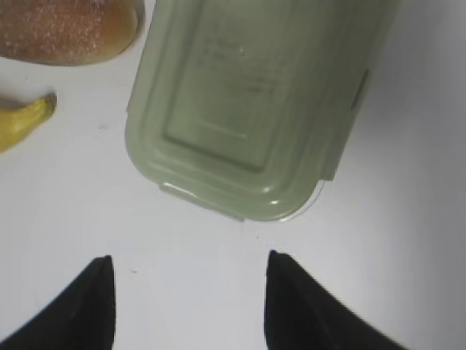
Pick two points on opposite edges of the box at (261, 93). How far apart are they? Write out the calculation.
Physical size ~ 11.0 cm
Endpoints: (140, 58), (354, 120)
Size in pixels = sqrt((354 - 140)**2 + (120 - 58)**2) = 223 px
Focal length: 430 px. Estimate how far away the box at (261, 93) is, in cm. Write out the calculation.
Distance = focal length * physical size / size in pixels = 430 * 11.0 / 223 = 21.2 cm
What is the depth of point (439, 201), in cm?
23.5
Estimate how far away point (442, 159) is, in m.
0.23
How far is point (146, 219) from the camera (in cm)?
29.3
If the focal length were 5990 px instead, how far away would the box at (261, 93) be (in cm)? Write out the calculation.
Distance = focal length * physical size / size in pixels = 5990 * 11.0 / 223 = 295.5 cm
